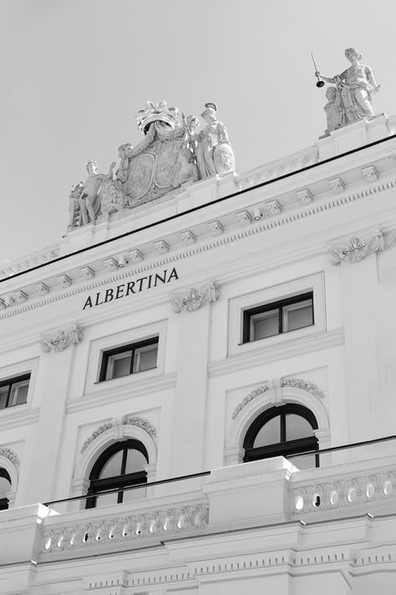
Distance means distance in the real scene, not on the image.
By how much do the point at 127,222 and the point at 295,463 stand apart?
8710 millimetres

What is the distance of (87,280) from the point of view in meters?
20.9

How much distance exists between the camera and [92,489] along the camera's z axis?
1761cm

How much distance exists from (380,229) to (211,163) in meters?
5.53

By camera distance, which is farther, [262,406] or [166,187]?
[166,187]

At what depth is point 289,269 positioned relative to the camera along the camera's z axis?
1814 centimetres

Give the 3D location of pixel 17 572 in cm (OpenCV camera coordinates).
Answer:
(-286, 437, 1352)

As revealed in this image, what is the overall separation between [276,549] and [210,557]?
3.23 feet

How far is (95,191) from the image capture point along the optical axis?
75.6 ft

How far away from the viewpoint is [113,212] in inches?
881

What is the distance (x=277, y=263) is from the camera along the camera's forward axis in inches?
722

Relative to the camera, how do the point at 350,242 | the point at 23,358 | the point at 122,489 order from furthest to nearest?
1. the point at 23,358
2. the point at 350,242
3. the point at 122,489

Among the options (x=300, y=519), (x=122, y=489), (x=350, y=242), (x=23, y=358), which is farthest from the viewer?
(x=23, y=358)

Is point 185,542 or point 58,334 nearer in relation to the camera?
point 185,542

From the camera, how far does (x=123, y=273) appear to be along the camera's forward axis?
20344 millimetres

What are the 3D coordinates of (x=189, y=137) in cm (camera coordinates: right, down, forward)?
(-23, -410, 2186)

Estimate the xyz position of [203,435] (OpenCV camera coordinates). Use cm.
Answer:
(11, 267, 1650)

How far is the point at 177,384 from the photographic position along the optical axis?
57.8 ft

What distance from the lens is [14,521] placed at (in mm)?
14312

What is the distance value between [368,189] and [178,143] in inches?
246

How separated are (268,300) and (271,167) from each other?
3.68 meters

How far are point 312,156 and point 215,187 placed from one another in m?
2.47

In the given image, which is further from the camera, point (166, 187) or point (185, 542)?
point (166, 187)
